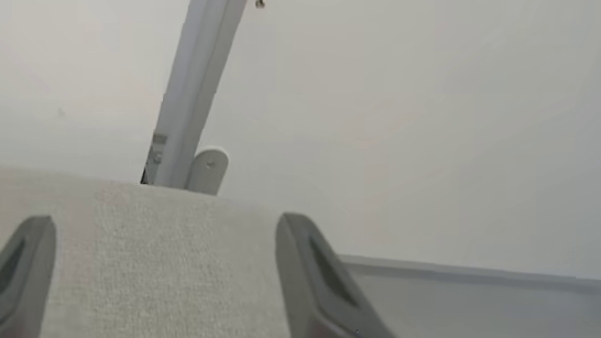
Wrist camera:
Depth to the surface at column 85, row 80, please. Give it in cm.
Estimated at 49.5 centimeters.
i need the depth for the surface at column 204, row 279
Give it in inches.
It's 15.0 inches away.
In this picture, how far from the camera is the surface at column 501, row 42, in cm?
It's 71.6 centimeters away.
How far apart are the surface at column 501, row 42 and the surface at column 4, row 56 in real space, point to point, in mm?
I get 565 millimeters.
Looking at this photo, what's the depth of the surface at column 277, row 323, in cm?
Roughly 38.0 centimeters from the viewpoint.
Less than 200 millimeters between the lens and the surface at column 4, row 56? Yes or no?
No
